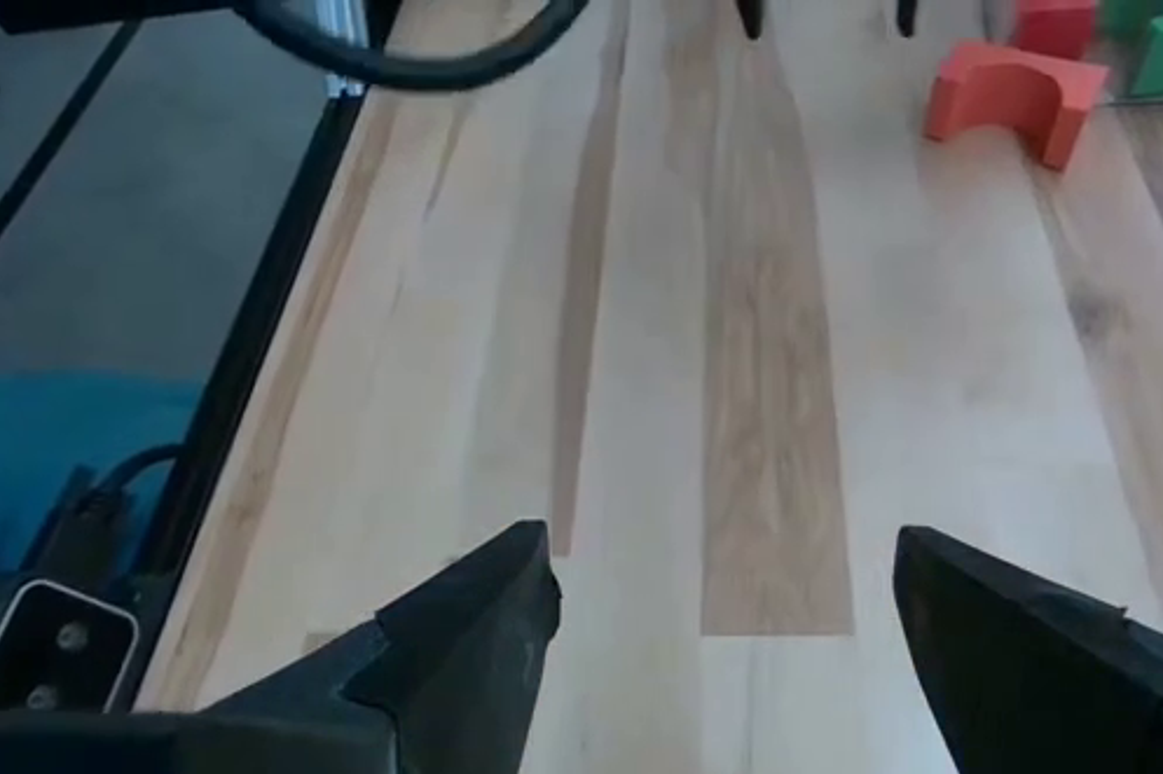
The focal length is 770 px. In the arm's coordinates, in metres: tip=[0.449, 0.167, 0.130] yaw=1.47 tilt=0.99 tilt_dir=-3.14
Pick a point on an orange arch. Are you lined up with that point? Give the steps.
Orange arch: at (1016, 99)
Spot straight below the gripper: (772, 752)
Offset right in the picture ~ 0.125 m
Offset up in the picture ~ 0.247 m
Picture right, in the arm's axes = (cos(yaw), sin(yaw)) = (cos(1.47), sin(1.47)) = (0.101, 0.995)
Picture up, in the arm's axes = (-sin(yaw), cos(yaw)) = (-0.995, 0.101)
Move = offset right * picture right + offset up * picture up = 0.125 * (0.101, 0.995) + 0.247 * (-0.995, 0.101) = (-0.233, 0.149) m
New position = tip + move = (0.449, 0.167) + (-0.233, 0.149) = (0.216, 0.316) m
Length of the move = sqrt((-0.233)**2 + 0.149**2) = 0.277 m
Lined up (within 0.02 m)? 0.277 >= 0.02, so no
